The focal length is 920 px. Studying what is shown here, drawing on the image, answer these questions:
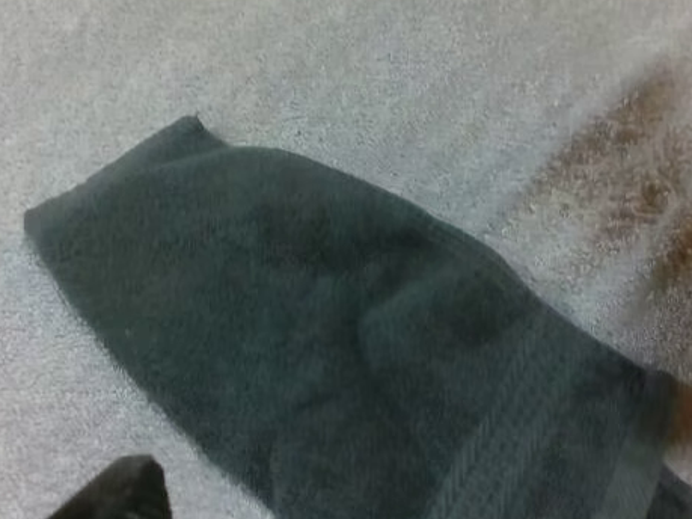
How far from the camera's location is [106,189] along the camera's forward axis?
0.43 metres

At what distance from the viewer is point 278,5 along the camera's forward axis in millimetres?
487

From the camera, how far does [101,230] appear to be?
414 millimetres

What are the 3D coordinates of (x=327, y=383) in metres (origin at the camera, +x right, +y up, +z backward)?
(-0.007, -0.051, -0.372)

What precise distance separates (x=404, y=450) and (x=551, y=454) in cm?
5.7

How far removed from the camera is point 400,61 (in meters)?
0.47

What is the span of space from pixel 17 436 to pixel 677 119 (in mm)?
330

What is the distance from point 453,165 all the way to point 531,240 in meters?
0.05

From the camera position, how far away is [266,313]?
0.39 meters

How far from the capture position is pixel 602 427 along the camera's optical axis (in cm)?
36.1

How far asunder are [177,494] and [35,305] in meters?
0.10

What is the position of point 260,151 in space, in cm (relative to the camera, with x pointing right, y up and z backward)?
(-4.0, 5.0, -43.4)

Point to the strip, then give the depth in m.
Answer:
(349, 390), 0.371 m

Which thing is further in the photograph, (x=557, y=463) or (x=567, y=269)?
(x=567, y=269)

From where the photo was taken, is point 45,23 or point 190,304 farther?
point 45,23

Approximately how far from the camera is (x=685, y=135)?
44.0cm

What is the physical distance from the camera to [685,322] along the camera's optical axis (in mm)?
387
